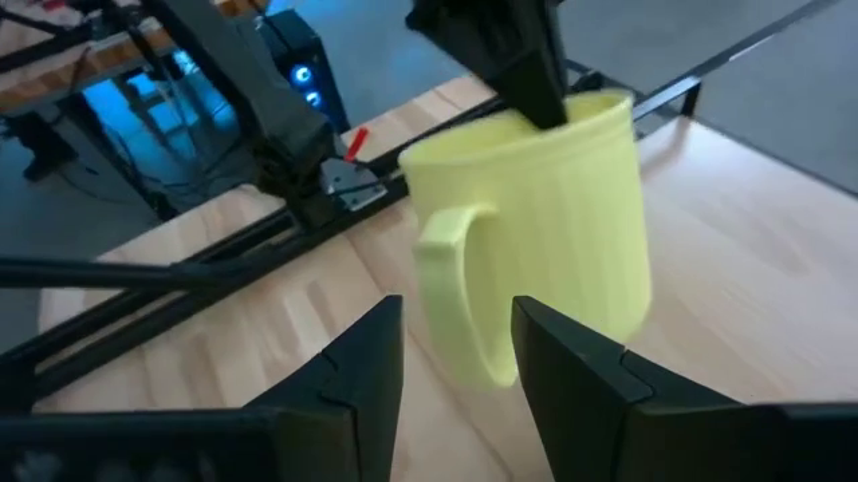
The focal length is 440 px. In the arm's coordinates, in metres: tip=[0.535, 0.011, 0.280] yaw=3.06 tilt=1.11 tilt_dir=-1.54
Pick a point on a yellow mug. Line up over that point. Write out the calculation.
Yellow mug: at (528, 205)
Going straight down, the gripper lands at: (480, 356)
Error right in the picture: about 0.020 m
Error up in the picture: about 0.037 m
Picture right, in the arm's axes = (cos(yaw), sin(yaw)) = (cos(3.06), sin(3.06)) = (-0.997, 0.082)
Picture up, in the arm's axes = (-sin(yaw), cos(yaw)) = (-0.082, -0.997)
Move = error right * picture right + error up * picture up = 0.020 * (-0.997, 0.082) + 0.037 * (-0.082, -0.997) = (-0.023, -0.035) m
Goal = tip + move = (0.535, 0.011) + (-0.023, -0.035) = (0.512, -0.024) m
Length of the move = sqrt((-0.023)^2 + (-0.035)^2) = 0.042 m
Lined up before the move (within 0.02 m)? 0.042 >= 0.02, so no
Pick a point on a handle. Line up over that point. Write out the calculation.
Handle: at (448, 308)
Going straight down, the gripper lands at: (480, 356)
Error right in the picture: about -0.007 m
Error up in the picture: about 0.008 m
Picture right, in the arm's axes = (cos(yaw), sin(yaw)) = (cos(3.06), sin(3.06)) = (-0.997, 0.082)
Picture up, in the arm's axes = (-sin(yaw), cos(yaw)) = (-0.082, -0.997)
Move = error right * picture right + error up * picture up = -0.007 * (-0.997, 0.082) + 0.008 * (-0.082, -0.997) = (0.006, -0.009) m
Goal = tip + move = (0.535, 0.011) + (0.006, -0.009) = (0.541, 0.002) m
Length of the move = sqrt(0.006^2 + (-0.009)^2) = 0.011 m
Lined up before the move (within 0.02 m)? 0.011 < 0.02, so yes
